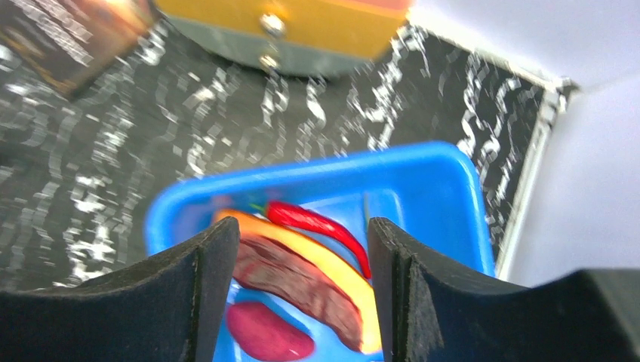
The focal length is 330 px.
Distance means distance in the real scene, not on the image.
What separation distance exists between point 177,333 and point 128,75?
1.321 feet

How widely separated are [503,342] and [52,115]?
0.48 m

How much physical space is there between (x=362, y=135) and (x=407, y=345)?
0.37 meters

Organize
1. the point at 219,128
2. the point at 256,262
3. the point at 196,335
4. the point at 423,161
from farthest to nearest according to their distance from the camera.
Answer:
1. the point at 219,128
2. the point at 256,262
3. the point at 423,161
4. the point at 196,335

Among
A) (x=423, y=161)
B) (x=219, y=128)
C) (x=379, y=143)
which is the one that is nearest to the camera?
(x=423, y=161)

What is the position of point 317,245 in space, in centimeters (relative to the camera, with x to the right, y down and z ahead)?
(-0.4, 7.1, 38.3)

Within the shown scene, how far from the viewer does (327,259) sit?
38.3 cm

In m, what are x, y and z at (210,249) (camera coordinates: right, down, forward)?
(-0.036, 0.021, 0.106)

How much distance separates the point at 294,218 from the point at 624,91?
474 millimetres

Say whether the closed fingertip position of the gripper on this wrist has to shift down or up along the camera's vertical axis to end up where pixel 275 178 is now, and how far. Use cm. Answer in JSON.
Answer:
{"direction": "up", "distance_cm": 2.2}

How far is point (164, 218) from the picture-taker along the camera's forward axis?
0.884 ft

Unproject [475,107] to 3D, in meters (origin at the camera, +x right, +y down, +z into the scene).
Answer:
(0.225, -0.111, 0.470)

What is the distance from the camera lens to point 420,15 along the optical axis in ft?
1.51

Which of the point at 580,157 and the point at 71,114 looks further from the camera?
the point at 580,157

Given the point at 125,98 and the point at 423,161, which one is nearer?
the point at 423,161

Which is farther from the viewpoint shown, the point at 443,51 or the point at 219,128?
the point at 443,51

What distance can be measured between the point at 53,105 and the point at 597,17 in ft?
2.10

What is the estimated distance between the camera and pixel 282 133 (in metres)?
0.42

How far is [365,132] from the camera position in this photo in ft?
1.44

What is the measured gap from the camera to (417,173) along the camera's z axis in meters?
0.36

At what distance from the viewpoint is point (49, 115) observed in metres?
0.37

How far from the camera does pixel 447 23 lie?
1.523 ft

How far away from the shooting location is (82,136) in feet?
1.23

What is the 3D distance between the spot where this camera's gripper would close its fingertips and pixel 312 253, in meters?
0.24

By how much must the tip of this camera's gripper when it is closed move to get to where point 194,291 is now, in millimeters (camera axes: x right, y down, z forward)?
(-27, 13, -58)

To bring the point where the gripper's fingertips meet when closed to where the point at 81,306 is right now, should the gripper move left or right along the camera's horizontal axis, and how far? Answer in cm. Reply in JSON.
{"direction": "left", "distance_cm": 2.7}

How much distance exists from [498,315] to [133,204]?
0.41 meters
